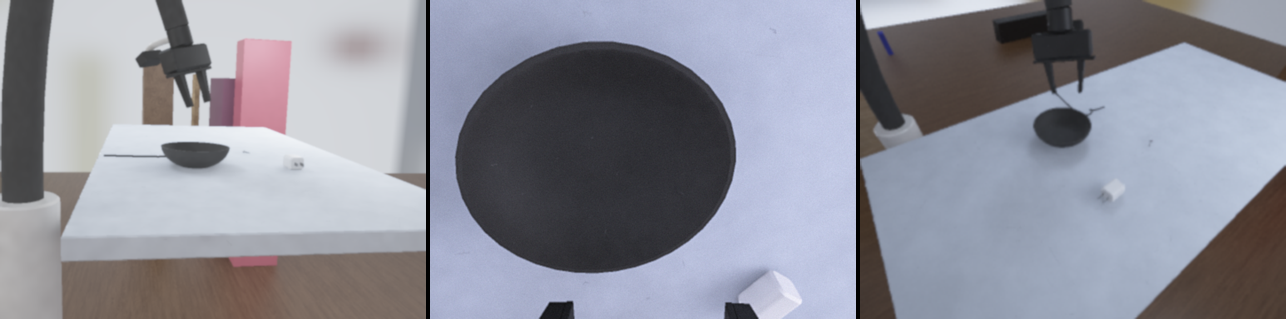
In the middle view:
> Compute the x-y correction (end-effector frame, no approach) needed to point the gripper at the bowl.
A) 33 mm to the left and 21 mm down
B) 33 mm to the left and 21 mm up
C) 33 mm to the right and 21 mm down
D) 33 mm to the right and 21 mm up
B
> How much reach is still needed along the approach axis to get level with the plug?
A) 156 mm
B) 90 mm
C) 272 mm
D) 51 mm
A
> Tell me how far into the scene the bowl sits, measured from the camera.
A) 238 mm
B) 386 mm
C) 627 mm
A
